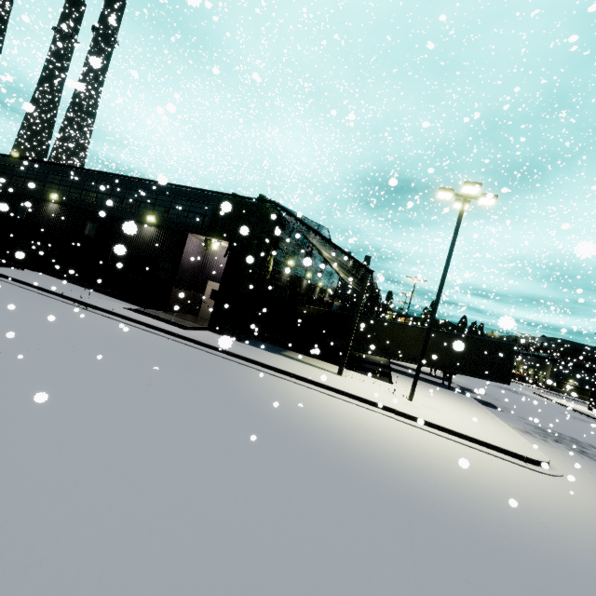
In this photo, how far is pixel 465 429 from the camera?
36.8 ft

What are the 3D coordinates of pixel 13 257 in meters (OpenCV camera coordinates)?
(-21.21, -3.02, 22.22)

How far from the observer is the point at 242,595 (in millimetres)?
3072

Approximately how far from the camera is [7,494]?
3475mm

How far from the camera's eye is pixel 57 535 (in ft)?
10.4

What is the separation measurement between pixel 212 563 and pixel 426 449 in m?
7.37

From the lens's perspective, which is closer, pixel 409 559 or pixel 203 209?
pixel 409 559

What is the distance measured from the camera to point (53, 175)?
870 inches

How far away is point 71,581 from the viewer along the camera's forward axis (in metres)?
2.77

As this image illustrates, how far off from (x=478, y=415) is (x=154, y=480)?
599 inches

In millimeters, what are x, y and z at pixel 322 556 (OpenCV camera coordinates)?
(320, 3347, 3859)

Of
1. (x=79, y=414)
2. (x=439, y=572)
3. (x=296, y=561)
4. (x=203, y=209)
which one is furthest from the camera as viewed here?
(x=203, y=209)

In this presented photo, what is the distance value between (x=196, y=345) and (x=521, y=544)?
38.7 ft

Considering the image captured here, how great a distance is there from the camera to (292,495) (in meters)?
4.91

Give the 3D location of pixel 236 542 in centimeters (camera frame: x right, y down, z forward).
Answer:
(-77, 303, 370)

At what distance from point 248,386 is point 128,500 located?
599 cm

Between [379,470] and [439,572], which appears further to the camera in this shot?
[379,470]

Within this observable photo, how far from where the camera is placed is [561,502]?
25.3ft

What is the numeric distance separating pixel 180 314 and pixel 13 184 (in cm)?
1820

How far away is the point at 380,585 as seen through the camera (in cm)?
367

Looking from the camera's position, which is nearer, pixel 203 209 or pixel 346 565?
pixel 346 565

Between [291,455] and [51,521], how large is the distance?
13.0 feet

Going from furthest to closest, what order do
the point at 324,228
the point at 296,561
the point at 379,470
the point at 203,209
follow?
the point at 324,228
the point at 203,209
the point at 379,470
the point at 296,561
